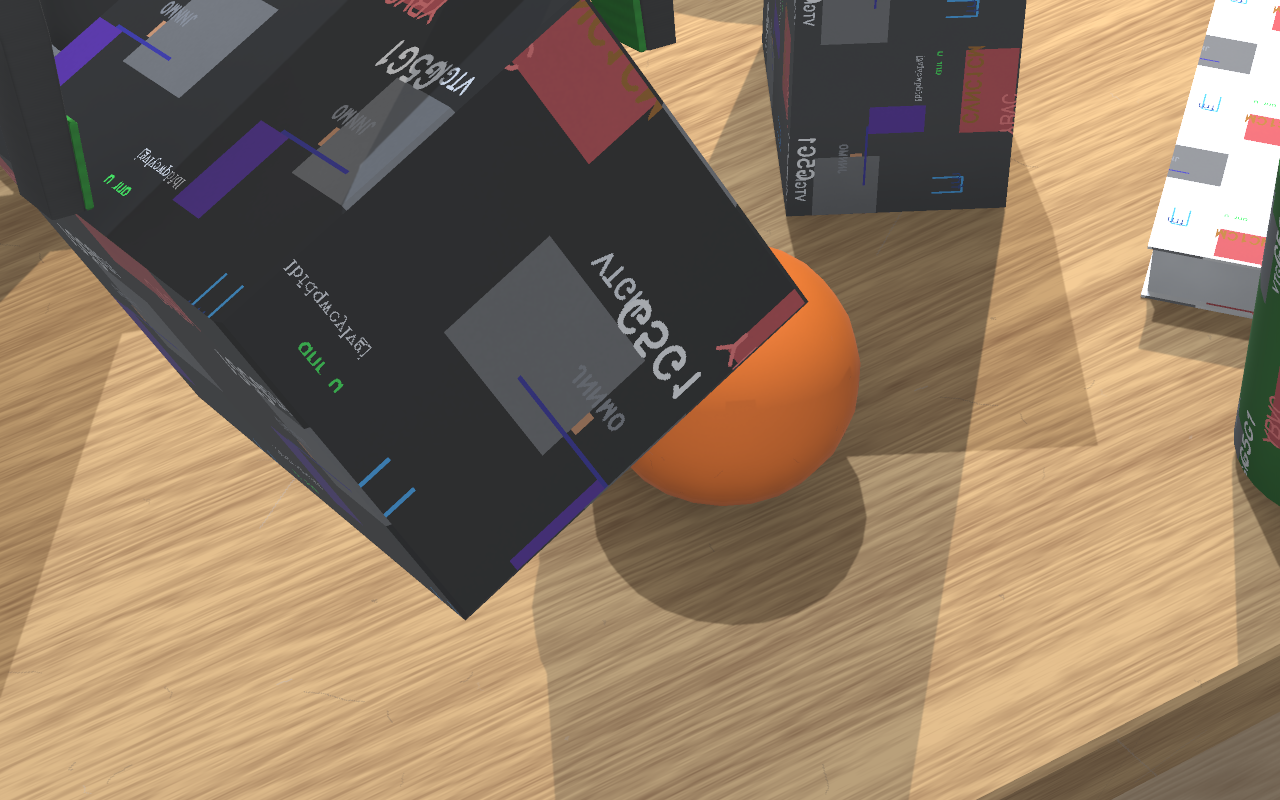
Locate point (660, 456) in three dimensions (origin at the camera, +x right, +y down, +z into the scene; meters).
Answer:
(0.005, 0.015, 1.032)

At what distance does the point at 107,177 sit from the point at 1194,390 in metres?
0.537

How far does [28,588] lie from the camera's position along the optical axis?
41.09 inches

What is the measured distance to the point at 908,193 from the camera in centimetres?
114.5

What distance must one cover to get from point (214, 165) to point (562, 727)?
16.87 inches

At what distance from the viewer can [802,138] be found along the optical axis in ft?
3.695

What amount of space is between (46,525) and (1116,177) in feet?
1.108

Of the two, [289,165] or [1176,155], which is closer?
[289,165]

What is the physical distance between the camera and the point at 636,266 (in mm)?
594

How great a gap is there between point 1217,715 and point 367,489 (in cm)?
49.6

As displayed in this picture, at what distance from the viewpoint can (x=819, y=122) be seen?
1.122 m

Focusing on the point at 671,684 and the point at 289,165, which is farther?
the point at 671,684

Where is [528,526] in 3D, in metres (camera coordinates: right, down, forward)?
(-0.017, 0.020, 0.599)

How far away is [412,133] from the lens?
57.3cm

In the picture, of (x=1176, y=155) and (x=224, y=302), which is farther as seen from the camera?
(x=1176, y=155)

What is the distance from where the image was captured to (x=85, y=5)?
112.9 centimetres

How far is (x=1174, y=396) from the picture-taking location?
109.8 centimetres

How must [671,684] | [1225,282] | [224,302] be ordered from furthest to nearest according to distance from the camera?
[1225,282]
[671,684]
[224,302]

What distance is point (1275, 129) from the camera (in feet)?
3.763

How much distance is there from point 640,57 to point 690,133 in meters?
0.038

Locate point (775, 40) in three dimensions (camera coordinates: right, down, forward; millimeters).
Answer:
(41, -107, 1158)

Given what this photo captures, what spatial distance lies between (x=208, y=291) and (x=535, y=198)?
5.1 cm

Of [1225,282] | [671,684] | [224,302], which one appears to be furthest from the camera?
[1225,282]
